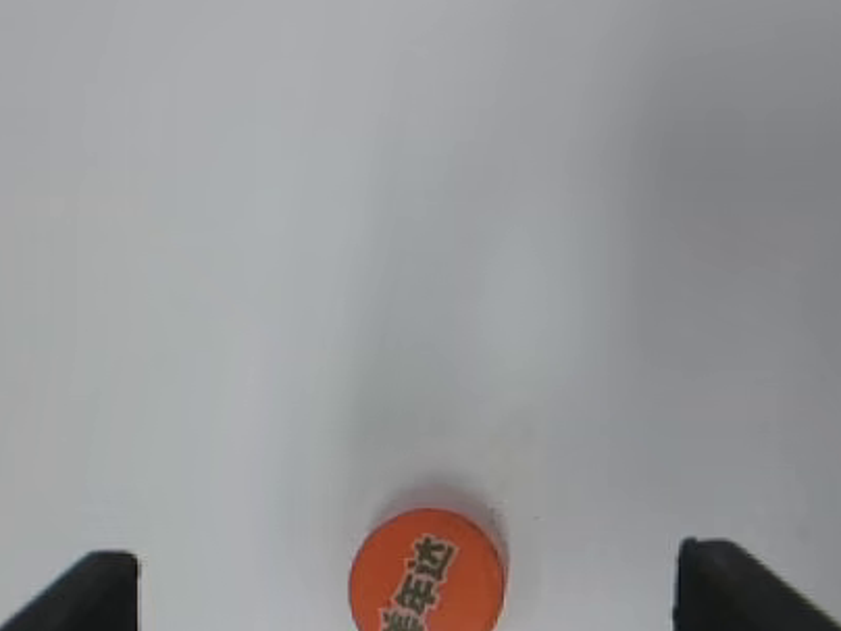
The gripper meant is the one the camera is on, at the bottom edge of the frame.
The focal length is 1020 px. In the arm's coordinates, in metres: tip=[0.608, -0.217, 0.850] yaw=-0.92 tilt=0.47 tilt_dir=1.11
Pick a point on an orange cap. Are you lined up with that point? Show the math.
Orange cap: at (425, 575)
Going straight down, the gripper lands at: (484, 545)
Error right in the image ≈ -0.011 m
Error up in the image ≈ -0.005 m
Image right, in the arm's axes = (cos(yaw), sin(yaw)) = (cos(-0.92), sin(-0.92)) = (0.606, -0.796)
Image up, in the arm's axes = (-sin(yaw), cos(yaw)) = (0.796, 0.606)
Move = error right * image right + error up * image up = -0.011 * (0.606, -0.796) + (-0.005) * (0.796, 0.606) = (-0.011, 0.006) m
New position = tip + move = (0.608, -0.217) + (-0.011, 0.006) = (0.597, -0.211) m
Distance to move = sqrt((-0.011)^2 + 0.006^2) = 0.013 m
Lined up (within 0.02 m)? 0.013 < 0.02, so yes
